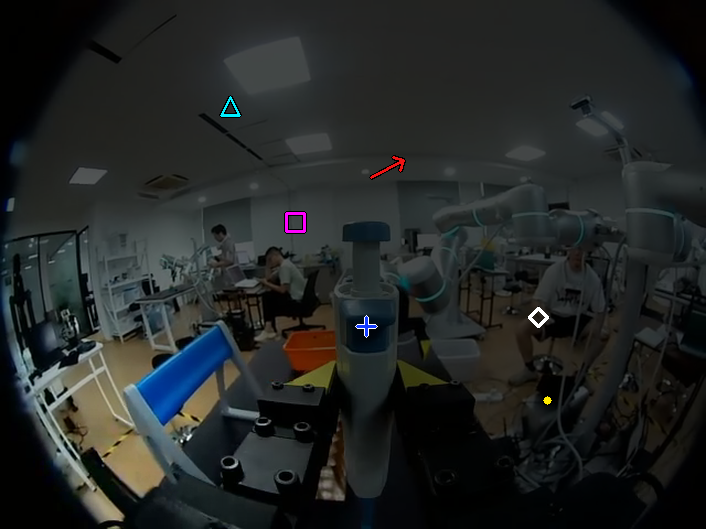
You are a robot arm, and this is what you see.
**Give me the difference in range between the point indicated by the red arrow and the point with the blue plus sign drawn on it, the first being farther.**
Approximately 3.74 m.

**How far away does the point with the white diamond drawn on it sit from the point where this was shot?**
That's 1.42 m.

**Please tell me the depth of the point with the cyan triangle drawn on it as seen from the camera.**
Its depth is about 1.53 m.

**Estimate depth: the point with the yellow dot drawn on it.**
It's 0.79 m away.

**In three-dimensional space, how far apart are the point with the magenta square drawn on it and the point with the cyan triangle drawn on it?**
I get 3.89 m.

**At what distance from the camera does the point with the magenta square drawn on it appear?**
Looks like 5.39 m.

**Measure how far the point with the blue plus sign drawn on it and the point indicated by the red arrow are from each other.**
Around 4.34 m.

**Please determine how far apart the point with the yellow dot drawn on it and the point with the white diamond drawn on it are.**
I get 0.81 m.

